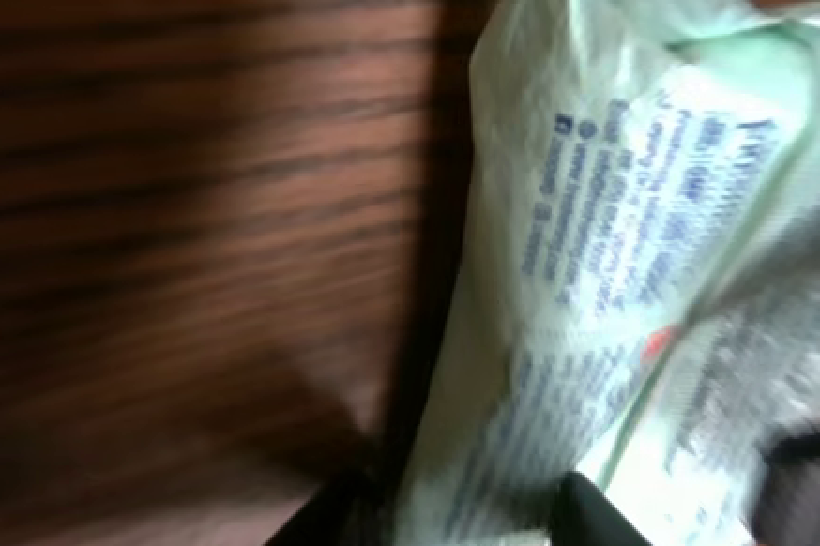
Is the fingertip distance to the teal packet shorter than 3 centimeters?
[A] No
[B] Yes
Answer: [A] No
